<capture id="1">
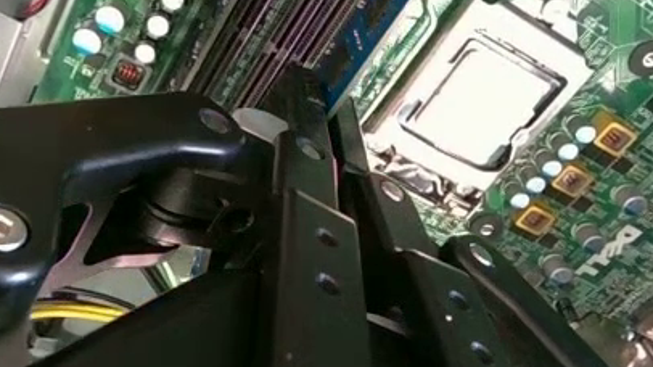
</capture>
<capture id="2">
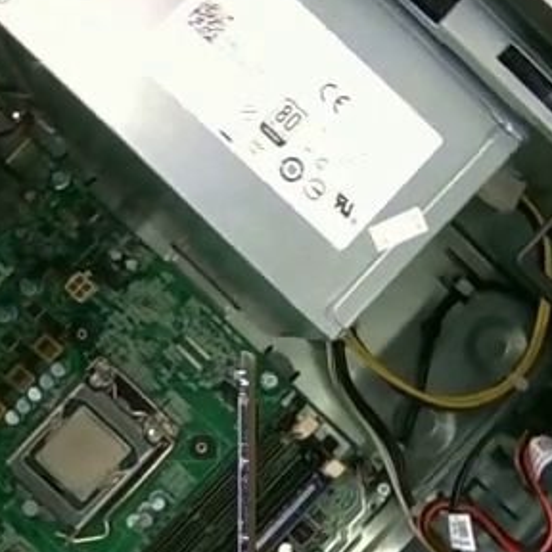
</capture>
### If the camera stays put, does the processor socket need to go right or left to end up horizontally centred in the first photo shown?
Left

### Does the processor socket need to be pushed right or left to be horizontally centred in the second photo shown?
Right

